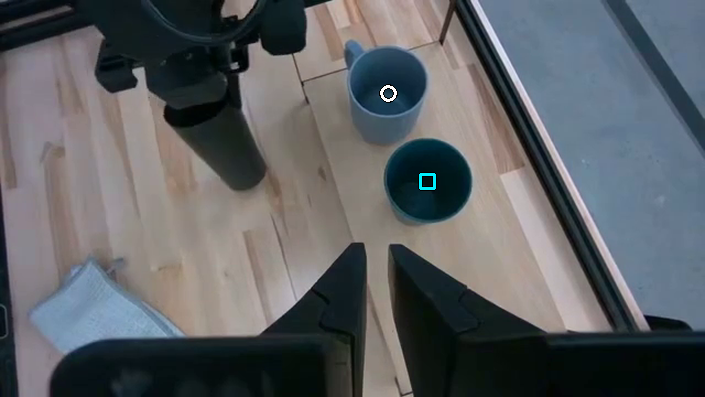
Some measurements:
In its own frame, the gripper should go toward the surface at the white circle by 37 mm right and 16 mm up.
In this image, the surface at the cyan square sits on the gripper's right.
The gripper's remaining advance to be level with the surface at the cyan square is 314 mm.
